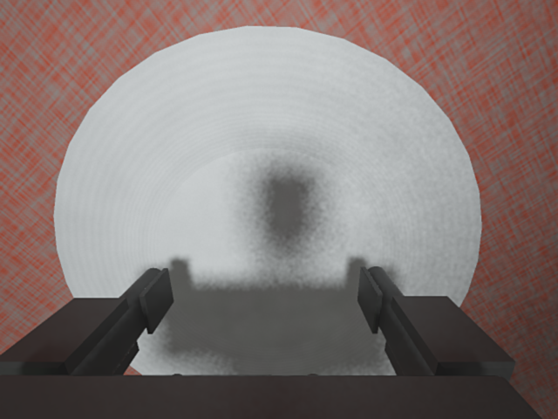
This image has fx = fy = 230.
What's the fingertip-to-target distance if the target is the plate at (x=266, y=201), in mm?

about 48 mm

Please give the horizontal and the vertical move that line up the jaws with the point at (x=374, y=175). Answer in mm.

61 mm to the right and 52 mm up

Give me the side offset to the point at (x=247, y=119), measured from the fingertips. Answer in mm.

9 mm to the left

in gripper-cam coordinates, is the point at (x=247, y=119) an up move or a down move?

up

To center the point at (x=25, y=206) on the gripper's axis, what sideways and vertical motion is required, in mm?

151 mm to the left and 31 mm up

